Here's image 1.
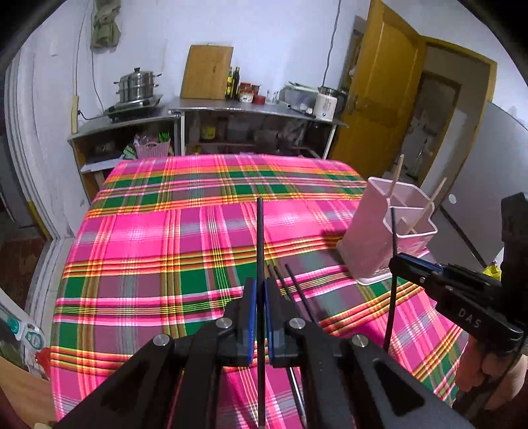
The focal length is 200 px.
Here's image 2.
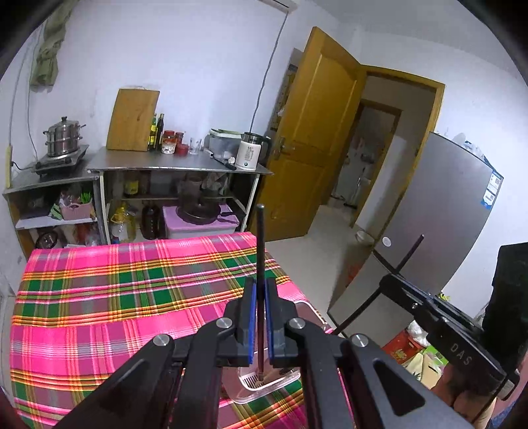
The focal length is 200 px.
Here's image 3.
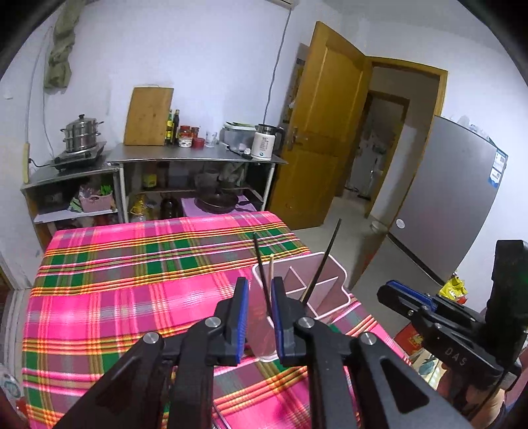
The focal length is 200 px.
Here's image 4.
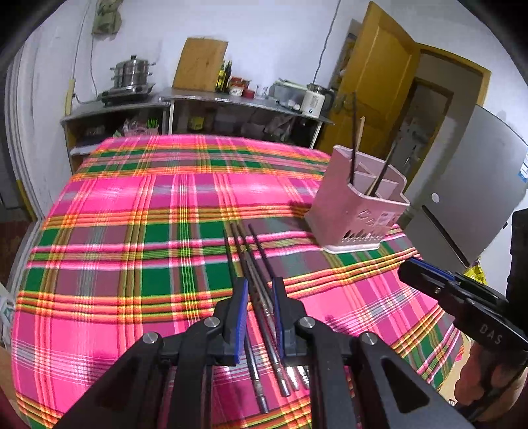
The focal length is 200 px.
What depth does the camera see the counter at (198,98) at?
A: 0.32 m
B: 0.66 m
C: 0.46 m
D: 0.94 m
D
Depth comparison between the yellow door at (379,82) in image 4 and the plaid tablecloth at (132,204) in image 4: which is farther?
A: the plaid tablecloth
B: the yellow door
B
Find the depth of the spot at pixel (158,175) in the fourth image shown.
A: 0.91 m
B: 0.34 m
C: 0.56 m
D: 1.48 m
B
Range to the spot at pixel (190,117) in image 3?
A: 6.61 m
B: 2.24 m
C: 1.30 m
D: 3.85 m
C
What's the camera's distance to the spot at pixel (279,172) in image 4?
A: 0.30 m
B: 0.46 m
B
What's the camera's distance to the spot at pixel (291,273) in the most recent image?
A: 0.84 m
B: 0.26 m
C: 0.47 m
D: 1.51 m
B
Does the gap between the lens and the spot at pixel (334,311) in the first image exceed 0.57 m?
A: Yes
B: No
B
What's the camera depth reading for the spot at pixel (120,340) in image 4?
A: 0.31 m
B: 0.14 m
B
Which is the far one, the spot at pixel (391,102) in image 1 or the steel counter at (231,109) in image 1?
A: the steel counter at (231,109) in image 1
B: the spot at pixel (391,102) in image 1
B
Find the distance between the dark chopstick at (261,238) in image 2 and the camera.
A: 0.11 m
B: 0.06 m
A
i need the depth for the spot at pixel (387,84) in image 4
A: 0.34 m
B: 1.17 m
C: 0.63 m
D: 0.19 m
B
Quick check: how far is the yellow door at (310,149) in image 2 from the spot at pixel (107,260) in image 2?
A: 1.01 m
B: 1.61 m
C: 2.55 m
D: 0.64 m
B
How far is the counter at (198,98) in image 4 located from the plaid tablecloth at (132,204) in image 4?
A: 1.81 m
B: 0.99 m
B
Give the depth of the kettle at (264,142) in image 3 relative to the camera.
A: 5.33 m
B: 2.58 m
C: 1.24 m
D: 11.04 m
C
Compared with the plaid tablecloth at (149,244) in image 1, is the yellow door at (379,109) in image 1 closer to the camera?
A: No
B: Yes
A
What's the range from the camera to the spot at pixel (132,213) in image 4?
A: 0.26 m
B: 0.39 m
A
